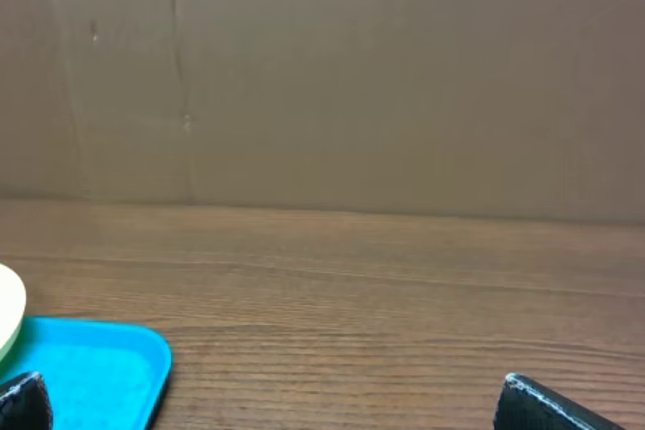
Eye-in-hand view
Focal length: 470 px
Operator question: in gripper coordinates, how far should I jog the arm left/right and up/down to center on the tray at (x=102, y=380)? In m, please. left 0.125 m, then down 0.175 m
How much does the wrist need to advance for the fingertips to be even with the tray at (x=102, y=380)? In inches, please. 7.6 in
